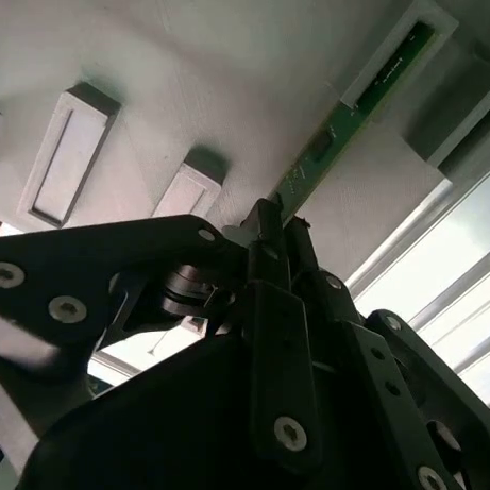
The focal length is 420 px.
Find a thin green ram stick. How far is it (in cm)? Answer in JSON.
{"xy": [344, 122], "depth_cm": 14.0}
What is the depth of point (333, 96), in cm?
15.2
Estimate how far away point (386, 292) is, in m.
0.205
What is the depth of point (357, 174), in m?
0.167
